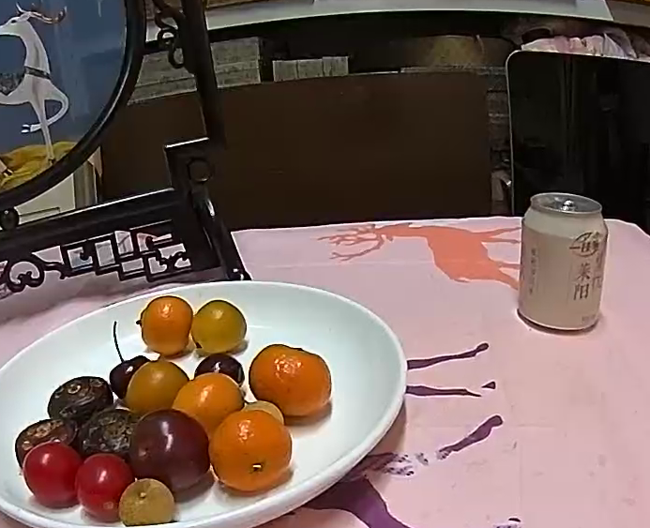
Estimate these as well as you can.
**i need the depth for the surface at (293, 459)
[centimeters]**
~28.0cm.

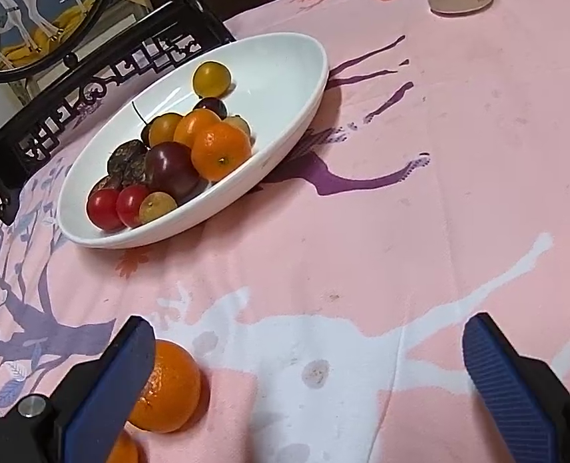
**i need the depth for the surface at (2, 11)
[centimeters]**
~36.7cm.

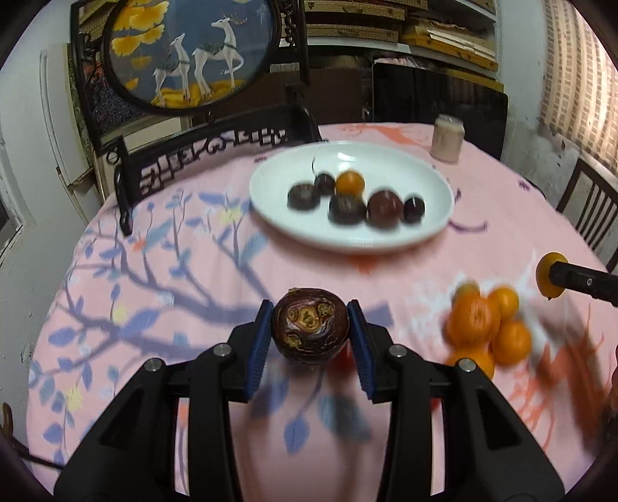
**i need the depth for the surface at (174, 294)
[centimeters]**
~20.2cm.

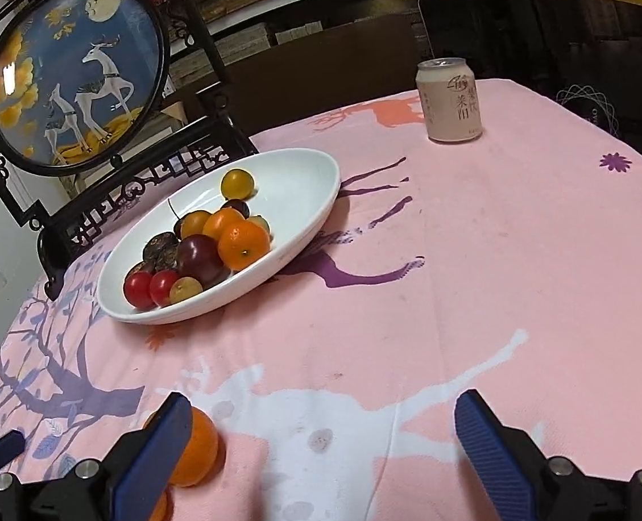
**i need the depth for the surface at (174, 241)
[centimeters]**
~33.1cm.

